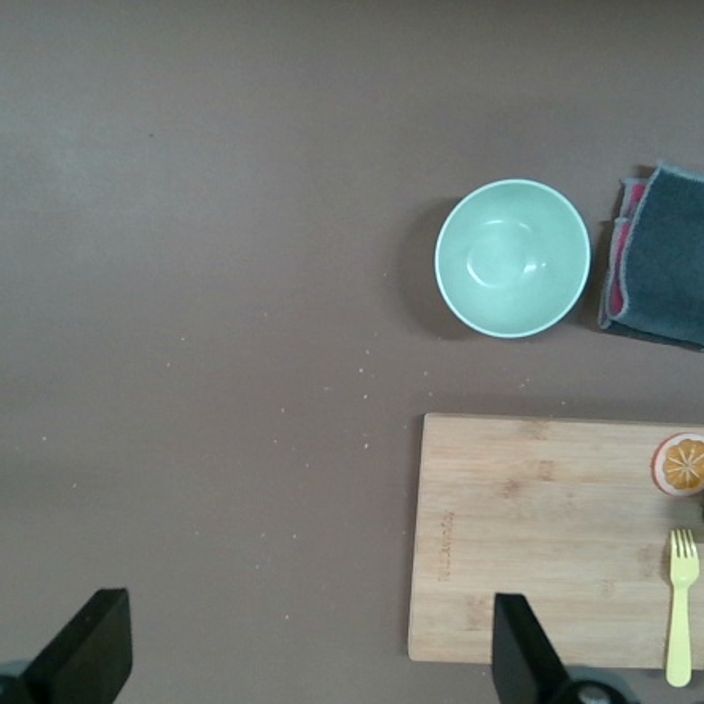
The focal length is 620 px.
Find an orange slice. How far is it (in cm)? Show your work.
Pixel: (684, 468)
Endpoints: (684, 433), (684, 496)
Span in the image = 496 − 433 = 63 px
Actual span ≈ 5.8 cm
Distance = focal length × actual span / span in the image = 620 × 5.8 / 63 = 57.1 cm
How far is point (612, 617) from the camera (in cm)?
56.9
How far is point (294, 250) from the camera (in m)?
0.522
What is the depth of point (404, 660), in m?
0.591
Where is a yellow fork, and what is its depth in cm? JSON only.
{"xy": [684, 568], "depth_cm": 54.9}
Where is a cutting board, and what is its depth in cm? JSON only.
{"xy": [547, 509], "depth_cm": 54.9}
